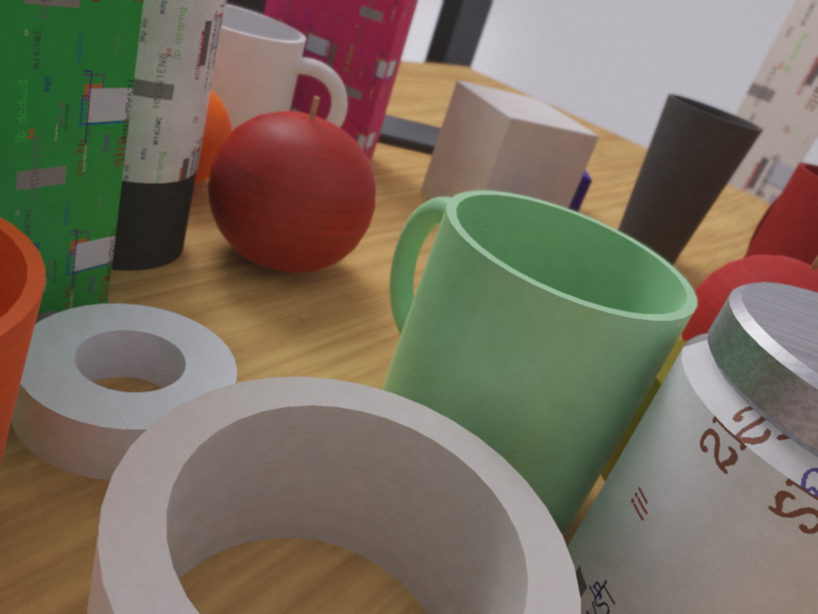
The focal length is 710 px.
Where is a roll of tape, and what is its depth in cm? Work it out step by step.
Location: (107, 348)
Edge pixels: (22, 441), (183, 316)
Size in the image = sqrt((183 - 22)^2 + (441 - 316)^2) = 204 px
Actual size ≈ 6.4 cm
Distance = focal length * actual size / size in the image = 710 * 6.4 / 204 = 22.3 cm
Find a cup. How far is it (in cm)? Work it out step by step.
Location: (684, 173)
Edge pixels: (647, 151), (717, 197)
Size in the image = sqrt((717 - 647)^2 + (197 - 151)^2) = 84 px
Actual size ≈ 5.7 cm
Distance = focal length * actual size / size in the image = 710 * 5.7 / 84 = 48.2 cm
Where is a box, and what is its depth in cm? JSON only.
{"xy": [507, 147], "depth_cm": 41.9}
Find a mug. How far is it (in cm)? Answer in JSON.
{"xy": [531, 335], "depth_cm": 18.4}
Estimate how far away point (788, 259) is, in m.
0.340
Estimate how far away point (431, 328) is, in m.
0.205
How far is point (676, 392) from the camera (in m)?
0.174
